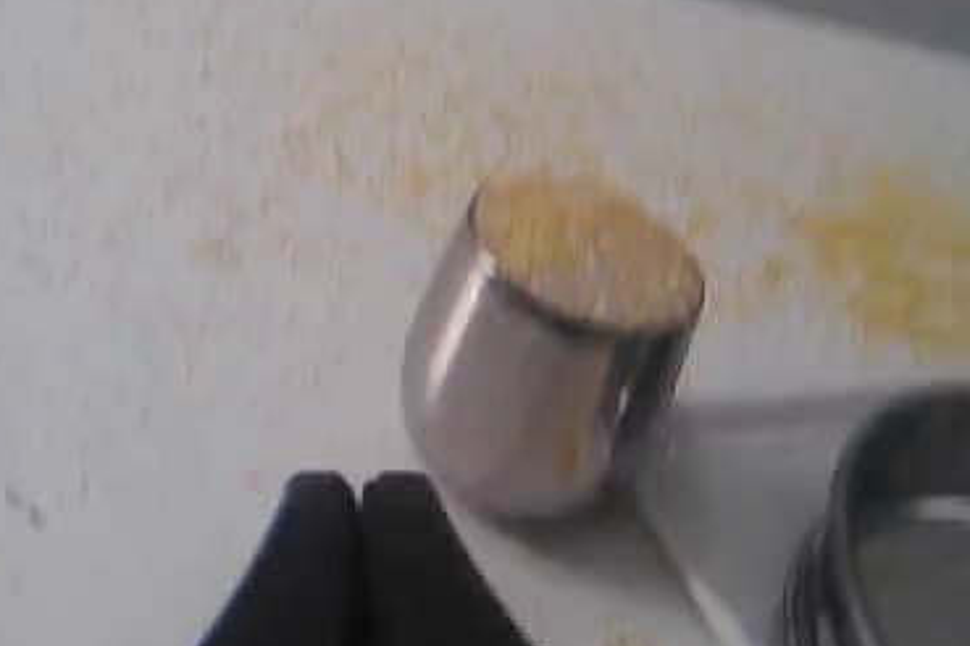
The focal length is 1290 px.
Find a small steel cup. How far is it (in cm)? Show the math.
Location: (532, 405)
Endpoints: (410, 327), (659, 425)
Size in the image = sqrt((659 - 410)**2 + (425 - 327)**2) = 268 px
Actual size ~ 7.2 cm
Distance from the camera = focal length * actual size / size in the image = 1290 * 7.2 / 268 = 34.7 cm
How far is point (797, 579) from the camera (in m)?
0.330
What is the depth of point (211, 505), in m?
0.344
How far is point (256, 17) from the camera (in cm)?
58.3
